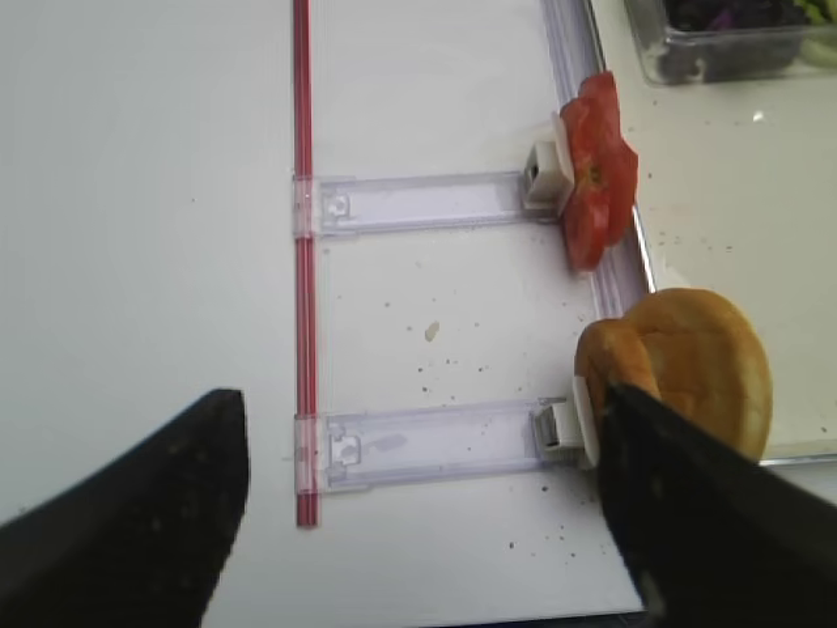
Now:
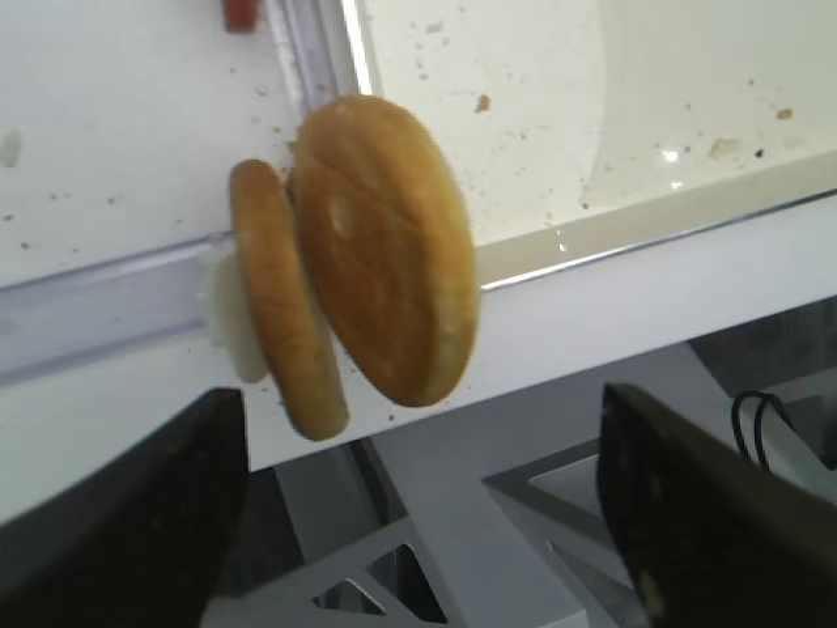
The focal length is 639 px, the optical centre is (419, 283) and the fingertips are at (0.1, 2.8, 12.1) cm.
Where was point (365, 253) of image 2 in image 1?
[677, 377]
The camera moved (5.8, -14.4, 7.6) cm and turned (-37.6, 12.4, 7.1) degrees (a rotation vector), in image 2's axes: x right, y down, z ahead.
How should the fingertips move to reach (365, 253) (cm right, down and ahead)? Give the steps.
Match in image 1: (677, 377)
Lens distortion: small
Without the rotation = (677, 377) rotated by (37.6, -12.4, -7.1) degrees = (530, -96)
Parallax in y = -96 − 253 = -349 px
Pixels from centre = -96 − 283 = -379 px
Depth = (focal length × move down − pixels from centre × move ahead) / parallax = (639 × (-14.4) − (-379) × 7.6) / (-349) = (-9201.6 − (-2880.4)) / (-349) = -6321.2 / (-349) = 18.1 cm
Right of the camera = (x − centre x) × depth / focal length = (365 − 419) × 18.1 / 639 = -1.5 cm
Down from the camera = (y − centre y) × depth / focal length = (253 − 283) × 18.1 / 639 = -0.8 cm
From the fingertips = (right, down, depth) − fingertips = (-1.5, -0.8, 18.1) − (0.1, 2.8, 12.1) = (-1.6, -3.6, 6.0) cm
Would closing now pinch that exact spot? no
